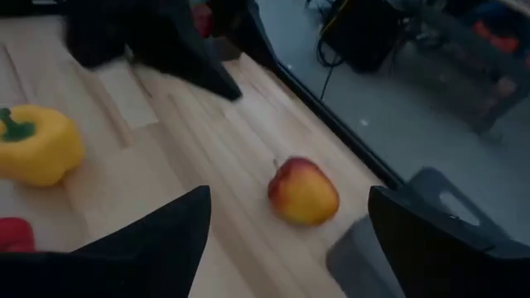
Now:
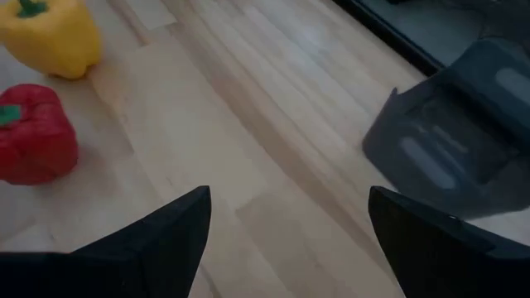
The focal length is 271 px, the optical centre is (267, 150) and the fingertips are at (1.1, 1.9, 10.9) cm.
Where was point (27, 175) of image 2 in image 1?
out of view
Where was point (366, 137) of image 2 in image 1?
[330, 251]
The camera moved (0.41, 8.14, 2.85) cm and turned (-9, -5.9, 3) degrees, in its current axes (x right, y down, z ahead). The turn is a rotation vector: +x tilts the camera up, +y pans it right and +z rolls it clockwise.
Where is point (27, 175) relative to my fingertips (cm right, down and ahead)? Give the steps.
Match in image 1: out of view, so can't triangulate
Depth by eye ~ 20.7 cm
Right of the camera ~ -18.6 cm
Down from the camera ~ 2.0 cm
From the fingertips = (right, down, depth) - fingertips = (-18.6, 2.0, 20.7) - (1.1, 1.9, 10.9) = (-19.7, 0.1, 9.8) cm
Is that point where the fingertips would close? no
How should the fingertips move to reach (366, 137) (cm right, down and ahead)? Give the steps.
Match in image 1: (330, 251)
Lens distortion: small
Corrected for the turn = (330, 251) rotated by (9, 5.9, -3) degrees = (361, 203)
Disparity in y = 203 - 137 = 66 px
Pixels from centre = 203 - 150 = 53 px
Depth = (focal length * move down - pixels from centre * move ahead) / disparity = (271 * 8.14 - 53 * 2.85) / 66 = (2205.94 - 151.05) / 66 = 2054.89 / 66 = 31.1 cm
Right of the camera = (x - centre x) * depth / focal length = (366 - 267) * 31.1 / 271 = 11.4 cm
Down from the camera = (y - centre y) * depth / focal length = (137 - 150) * 31.1 / 271 = -1.5 cm
From the fingertips = (right, down, depth) - fingertips = (11.4, -1.5, 31.1) - (1.1, 1.9, 10.9) = (10.3, -3.4, 20.2) cm
Is that point where the fingertips would close? no
